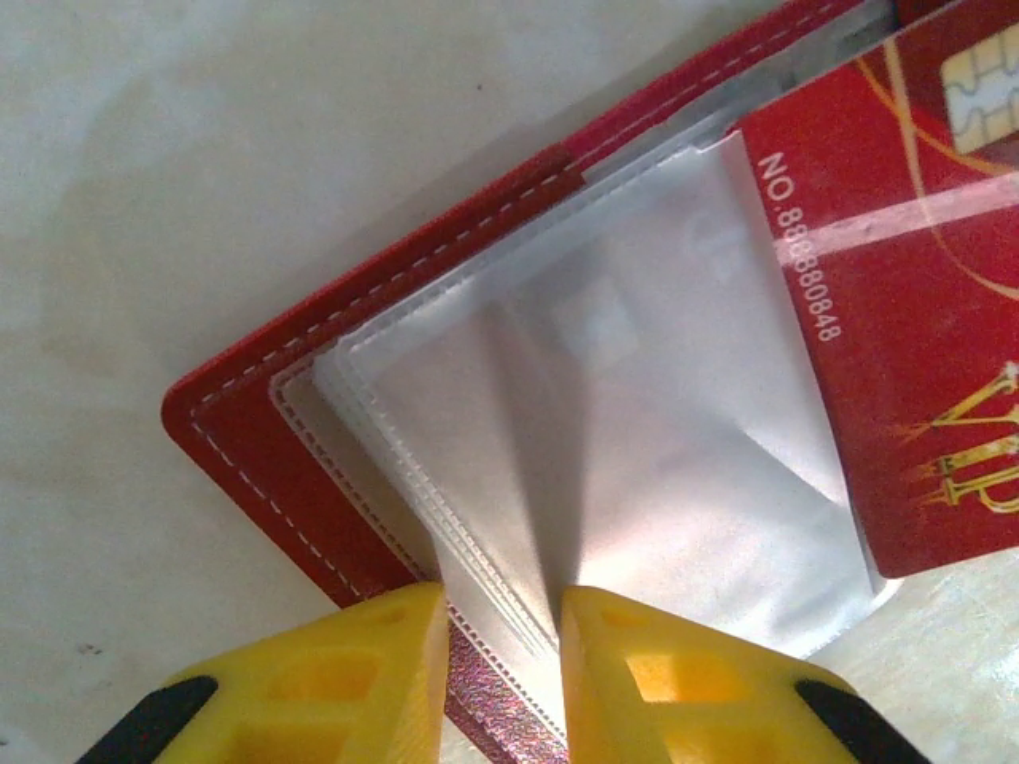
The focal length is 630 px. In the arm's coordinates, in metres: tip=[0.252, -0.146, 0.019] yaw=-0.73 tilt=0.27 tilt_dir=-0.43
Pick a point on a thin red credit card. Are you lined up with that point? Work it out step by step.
Thin red credit card: pixel (908, 319)
Going straight down, the gripper lands at: (504, 615)
Gap right in the picture: about 0.051 m
Gap up in the picture: about 0.045 m
Picture right, in the arm's axes = (cos(yaw), sin(yaw)) = (cos(-0.73), sin(-0.73)) = (0.745, -0.667)
Picture up, in the arm's axes = (-sin(yaw), cos(yaw)) = (0.667, 0.745)
Move = gap right * picture right + gap up * picture up = 0.051 * (0.745, -0.667) + 0.045 * (0.667, 0.745) = (0.068, 0.000) m
Goal = tip + move = (0.252, -0.146) + (0.068, 0.000) = (0.320, -0.146) m
Distance to move = sqrt(0.068^2 + 0.000^2) = 0.068 m
Lined up (within 0.02 m)? 0.068 >= 0.02, so no
